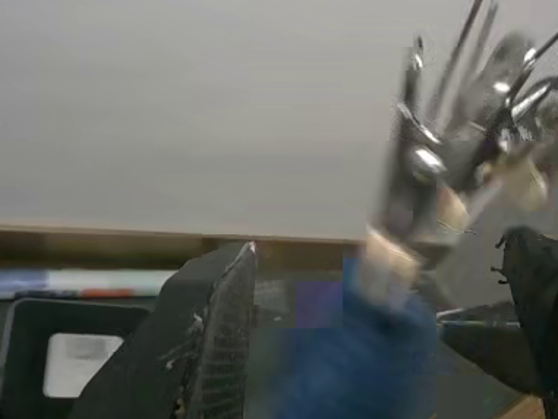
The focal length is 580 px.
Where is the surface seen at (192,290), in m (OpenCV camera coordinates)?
(-0.012, 0.011, 0.080)

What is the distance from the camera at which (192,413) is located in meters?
0.064

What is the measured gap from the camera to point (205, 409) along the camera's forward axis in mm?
68

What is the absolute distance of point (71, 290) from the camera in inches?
39.56

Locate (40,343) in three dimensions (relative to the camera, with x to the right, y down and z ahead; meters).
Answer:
(-0.361, 0.203, 0.921)

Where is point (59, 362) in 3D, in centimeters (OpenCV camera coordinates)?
(-32.9, 23.0, 91.1)

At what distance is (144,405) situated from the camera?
0.210ft

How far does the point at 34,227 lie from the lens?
984 mm

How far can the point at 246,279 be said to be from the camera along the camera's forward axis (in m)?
0.093

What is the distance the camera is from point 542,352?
0.082 m

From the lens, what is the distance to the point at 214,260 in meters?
0.091

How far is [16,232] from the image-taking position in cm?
97.3
